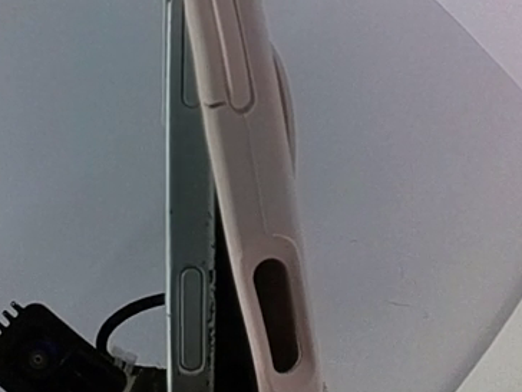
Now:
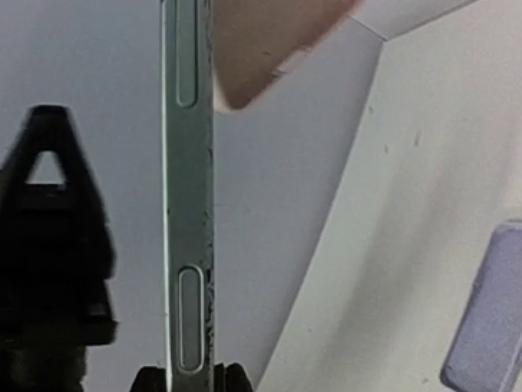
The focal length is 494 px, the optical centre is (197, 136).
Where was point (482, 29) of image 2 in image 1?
out of view
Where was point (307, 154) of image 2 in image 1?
[494, 273]
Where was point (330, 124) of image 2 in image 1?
out of view
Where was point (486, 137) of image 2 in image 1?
out of view
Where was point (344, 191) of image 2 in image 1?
[518, 321]
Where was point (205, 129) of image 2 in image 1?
moved
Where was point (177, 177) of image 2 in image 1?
moved
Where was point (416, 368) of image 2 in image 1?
out of view
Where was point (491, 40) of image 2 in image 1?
out of view
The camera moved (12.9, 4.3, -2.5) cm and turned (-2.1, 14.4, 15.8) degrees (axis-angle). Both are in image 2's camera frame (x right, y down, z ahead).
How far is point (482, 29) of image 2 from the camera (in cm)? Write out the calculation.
Same point in image 1: out of view, so can't triangulate
Depth by eye ≈ 51.4 cm
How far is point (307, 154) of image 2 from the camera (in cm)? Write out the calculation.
Same point in image 1: (494, 273)
Lens distortion: too large to triangulate
Depth by eye ≈ 70.4 cm
